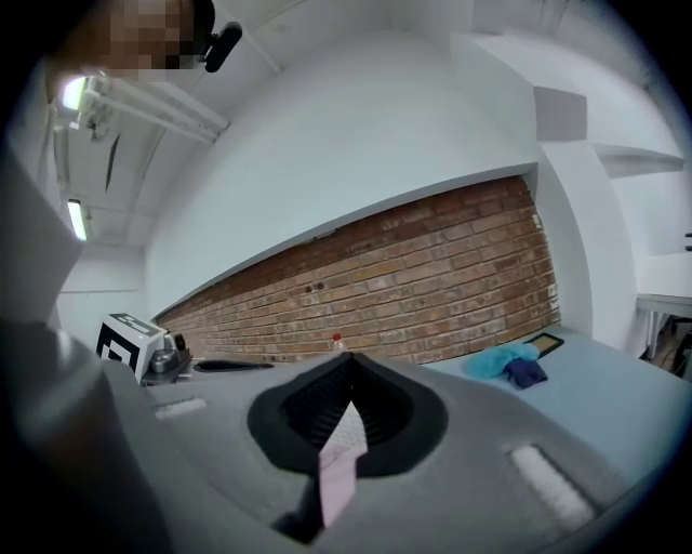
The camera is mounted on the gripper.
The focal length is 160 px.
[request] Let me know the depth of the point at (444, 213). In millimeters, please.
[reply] Around 603 millimetres
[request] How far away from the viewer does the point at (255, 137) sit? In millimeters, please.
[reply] Around 800 millimetres
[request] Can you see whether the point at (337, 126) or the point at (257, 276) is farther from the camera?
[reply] The point at (257, 276)
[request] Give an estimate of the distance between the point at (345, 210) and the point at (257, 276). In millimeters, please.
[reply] Around 699 millimetres
